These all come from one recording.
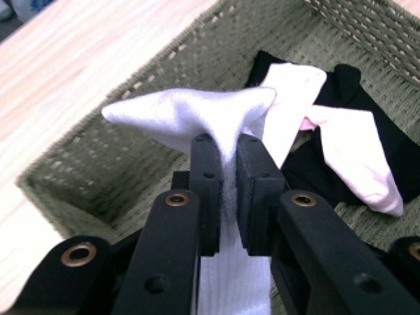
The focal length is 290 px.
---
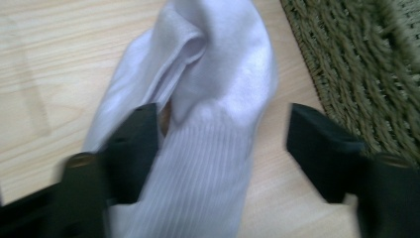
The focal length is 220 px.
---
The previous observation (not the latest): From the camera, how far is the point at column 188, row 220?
68 millimetres

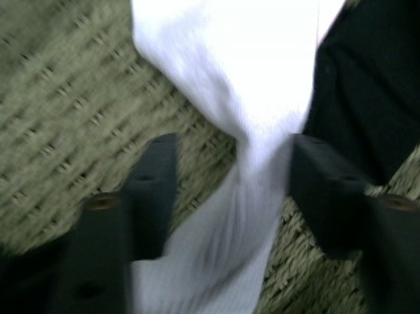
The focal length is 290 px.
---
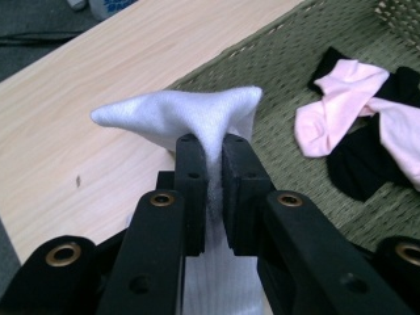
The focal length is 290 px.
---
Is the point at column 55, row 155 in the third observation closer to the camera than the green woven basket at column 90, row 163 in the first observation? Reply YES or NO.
YES

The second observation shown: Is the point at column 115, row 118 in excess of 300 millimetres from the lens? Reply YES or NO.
NO

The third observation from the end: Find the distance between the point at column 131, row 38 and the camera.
160 millimetres

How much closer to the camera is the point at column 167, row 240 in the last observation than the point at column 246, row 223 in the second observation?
93 millimetres

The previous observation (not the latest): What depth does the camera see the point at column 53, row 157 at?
134 millimetres

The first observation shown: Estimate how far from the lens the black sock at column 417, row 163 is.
311 millimetres

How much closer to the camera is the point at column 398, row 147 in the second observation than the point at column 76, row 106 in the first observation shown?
237 millimetres

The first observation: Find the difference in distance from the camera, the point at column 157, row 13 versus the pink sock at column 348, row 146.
94 millimetres

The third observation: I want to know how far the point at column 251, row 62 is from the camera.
88 millimetres

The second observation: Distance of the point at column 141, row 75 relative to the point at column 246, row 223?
127 millimetres

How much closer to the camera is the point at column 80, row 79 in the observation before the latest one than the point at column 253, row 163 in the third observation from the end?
28 millimetres

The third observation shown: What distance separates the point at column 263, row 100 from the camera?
86 millimetres

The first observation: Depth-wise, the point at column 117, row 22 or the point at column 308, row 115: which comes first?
the point at column 308, row 115

